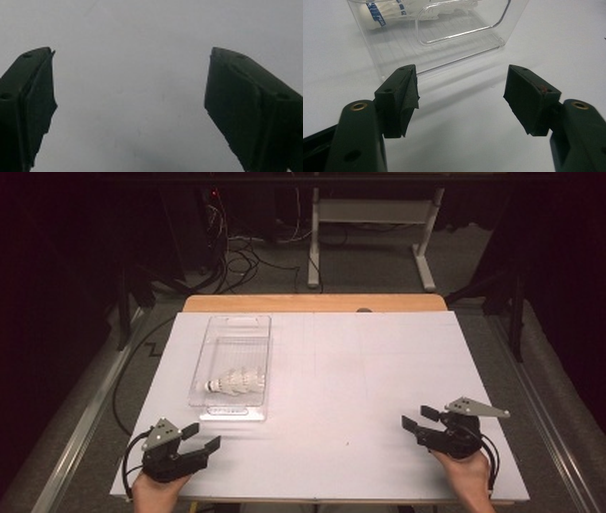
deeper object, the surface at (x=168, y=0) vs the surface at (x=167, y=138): the surface at (x=168, y=0)
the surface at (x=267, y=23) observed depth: 0.18 m
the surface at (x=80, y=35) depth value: 0.19 m
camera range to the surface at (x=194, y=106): 0.15 m
